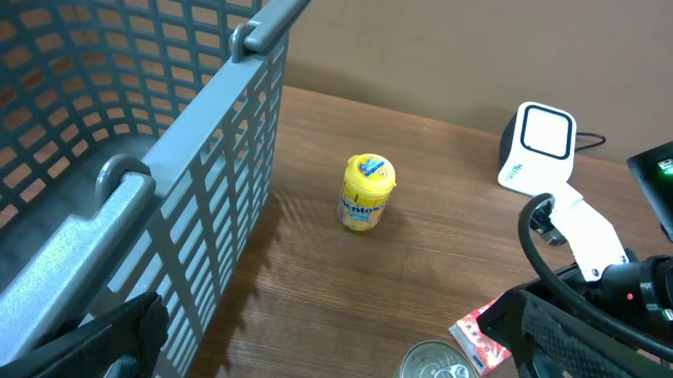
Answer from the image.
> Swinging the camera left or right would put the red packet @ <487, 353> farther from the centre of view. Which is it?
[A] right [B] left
[B]
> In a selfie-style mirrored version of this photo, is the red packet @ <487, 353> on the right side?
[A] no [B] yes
[A]
